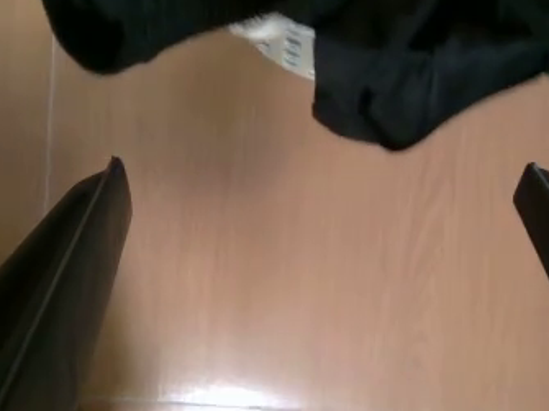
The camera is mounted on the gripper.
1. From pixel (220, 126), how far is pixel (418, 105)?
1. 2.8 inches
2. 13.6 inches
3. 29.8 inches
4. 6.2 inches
2
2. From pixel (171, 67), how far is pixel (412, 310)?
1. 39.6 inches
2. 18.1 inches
2
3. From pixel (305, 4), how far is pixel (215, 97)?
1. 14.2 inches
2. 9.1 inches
1
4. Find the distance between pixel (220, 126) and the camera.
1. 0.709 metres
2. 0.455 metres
1
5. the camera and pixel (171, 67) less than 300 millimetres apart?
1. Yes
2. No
2
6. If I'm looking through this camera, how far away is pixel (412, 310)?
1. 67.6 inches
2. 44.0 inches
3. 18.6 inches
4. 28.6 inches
4
